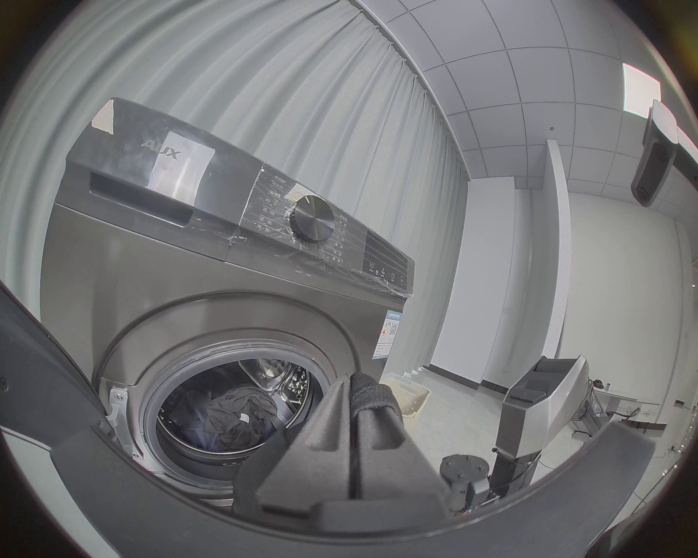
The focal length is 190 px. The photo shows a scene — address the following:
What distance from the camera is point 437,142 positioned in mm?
1601

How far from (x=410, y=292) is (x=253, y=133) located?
778 mm

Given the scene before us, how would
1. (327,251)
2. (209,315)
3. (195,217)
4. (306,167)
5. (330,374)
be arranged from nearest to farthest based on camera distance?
(195,217), (209,315), (327,251), (330,374), (306,167)

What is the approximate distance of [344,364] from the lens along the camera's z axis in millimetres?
330

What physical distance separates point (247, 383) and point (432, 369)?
2.465 meters

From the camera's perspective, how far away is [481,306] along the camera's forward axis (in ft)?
6.775

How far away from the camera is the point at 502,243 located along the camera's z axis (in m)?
2.032

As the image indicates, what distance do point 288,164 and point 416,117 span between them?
1435mm

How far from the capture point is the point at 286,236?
0.207 metres

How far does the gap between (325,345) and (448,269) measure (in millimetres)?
2188

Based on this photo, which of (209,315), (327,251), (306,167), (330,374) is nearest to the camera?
(209,315)

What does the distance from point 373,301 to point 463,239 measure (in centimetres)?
264.0

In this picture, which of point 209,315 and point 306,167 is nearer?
point 209,315

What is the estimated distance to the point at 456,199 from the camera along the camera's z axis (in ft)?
6.839

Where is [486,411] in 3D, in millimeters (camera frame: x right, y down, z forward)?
(1286, 1232, 1278)

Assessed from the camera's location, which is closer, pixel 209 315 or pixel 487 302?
pixel 209 315

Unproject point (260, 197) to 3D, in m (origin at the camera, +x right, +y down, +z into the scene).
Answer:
(-0.094, -0.088, 0.184)

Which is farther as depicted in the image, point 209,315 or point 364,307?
point 364,307

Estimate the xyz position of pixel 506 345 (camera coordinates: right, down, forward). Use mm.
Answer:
(1962, 831, 1837)

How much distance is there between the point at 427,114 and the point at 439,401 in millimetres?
2751

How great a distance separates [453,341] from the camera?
7.128 ft

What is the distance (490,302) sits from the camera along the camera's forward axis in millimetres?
2008

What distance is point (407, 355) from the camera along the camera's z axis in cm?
174.1
